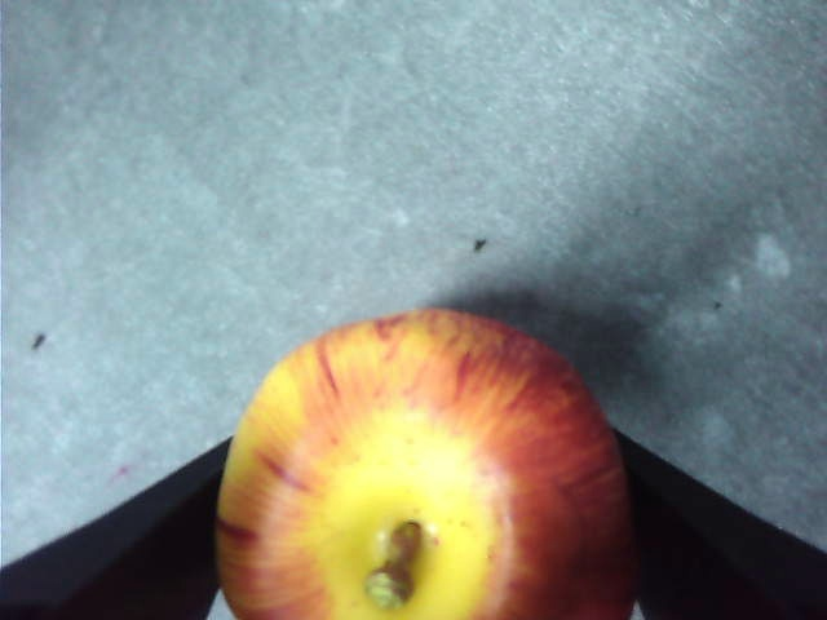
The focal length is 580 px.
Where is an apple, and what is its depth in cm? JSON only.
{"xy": [423, 470], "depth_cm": 7.9}
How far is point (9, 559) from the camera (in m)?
0.152
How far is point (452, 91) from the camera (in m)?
0.144
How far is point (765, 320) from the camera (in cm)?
13.2
